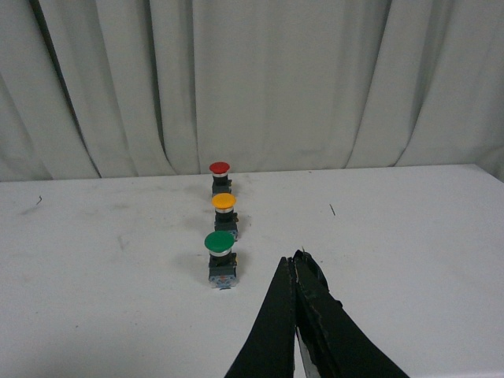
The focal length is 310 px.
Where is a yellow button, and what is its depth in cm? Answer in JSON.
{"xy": [223, 201], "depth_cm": 47.8}
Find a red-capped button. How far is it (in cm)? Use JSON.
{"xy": [219, 167], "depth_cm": 57.9}
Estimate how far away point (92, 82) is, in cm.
57.8
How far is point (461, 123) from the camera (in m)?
0.66
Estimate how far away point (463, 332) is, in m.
0.37
